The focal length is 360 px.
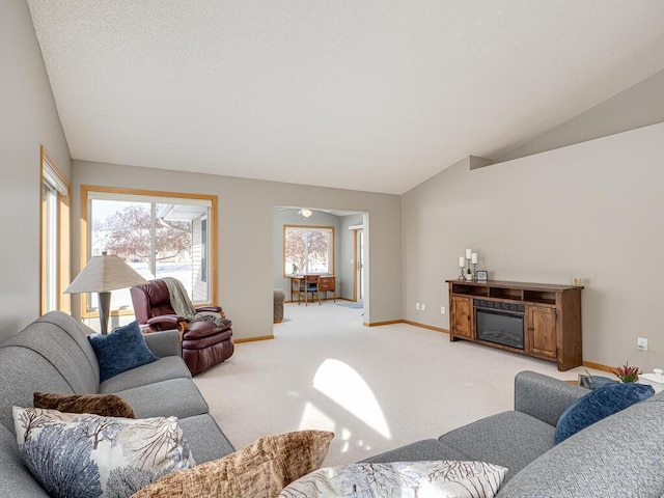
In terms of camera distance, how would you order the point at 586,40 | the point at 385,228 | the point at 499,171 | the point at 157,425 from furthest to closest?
the point at 385,228 → the point at 499,171 → the point at 586,40 → the point at 157,425

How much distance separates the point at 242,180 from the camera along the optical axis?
5184mm

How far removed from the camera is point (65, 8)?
2320mm

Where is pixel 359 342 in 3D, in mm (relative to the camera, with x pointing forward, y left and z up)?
(5098, -394, -1347)

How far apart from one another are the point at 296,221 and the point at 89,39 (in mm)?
6985

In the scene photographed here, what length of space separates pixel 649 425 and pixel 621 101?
4658 mm

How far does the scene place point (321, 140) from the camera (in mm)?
4438

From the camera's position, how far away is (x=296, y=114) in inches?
150

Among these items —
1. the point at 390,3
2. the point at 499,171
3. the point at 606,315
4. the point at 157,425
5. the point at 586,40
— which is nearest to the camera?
the point at 157,425

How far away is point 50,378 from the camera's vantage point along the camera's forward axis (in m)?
1.49

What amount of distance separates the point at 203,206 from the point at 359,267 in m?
5.30

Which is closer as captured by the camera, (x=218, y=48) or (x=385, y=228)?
(x=218, y=48)

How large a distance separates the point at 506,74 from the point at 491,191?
1.88 metres

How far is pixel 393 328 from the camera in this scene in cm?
611

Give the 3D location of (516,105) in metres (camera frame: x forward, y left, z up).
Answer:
(4.10, -2.13, 1.66)

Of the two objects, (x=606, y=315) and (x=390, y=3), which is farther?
(x=606, y=315)

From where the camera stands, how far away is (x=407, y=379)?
361 cm

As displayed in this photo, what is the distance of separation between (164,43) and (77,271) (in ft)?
9.50

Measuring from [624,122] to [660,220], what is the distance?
4.28 ft

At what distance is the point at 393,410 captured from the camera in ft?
9.48

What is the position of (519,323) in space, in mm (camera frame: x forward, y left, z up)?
(4348, -2291, -908)

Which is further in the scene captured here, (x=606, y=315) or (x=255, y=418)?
(x=606, y=315)

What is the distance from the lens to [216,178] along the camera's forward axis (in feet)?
16.4
